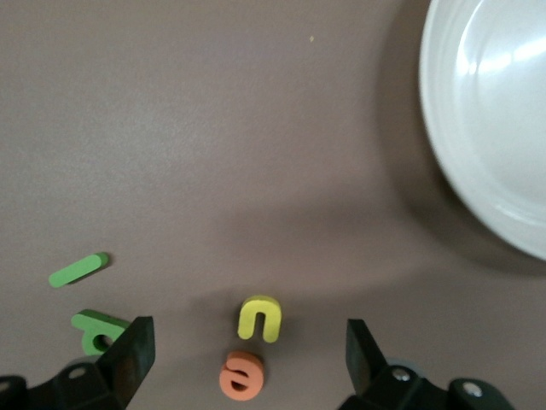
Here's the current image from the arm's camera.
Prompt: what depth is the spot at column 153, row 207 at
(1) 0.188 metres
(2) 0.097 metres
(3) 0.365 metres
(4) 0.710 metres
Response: 1

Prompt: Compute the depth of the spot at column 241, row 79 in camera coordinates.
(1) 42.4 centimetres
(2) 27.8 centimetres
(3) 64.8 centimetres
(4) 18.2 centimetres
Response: 4

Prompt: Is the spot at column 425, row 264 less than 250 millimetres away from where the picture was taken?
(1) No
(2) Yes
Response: 2

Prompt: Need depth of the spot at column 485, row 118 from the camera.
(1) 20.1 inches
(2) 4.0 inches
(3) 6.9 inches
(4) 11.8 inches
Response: 3

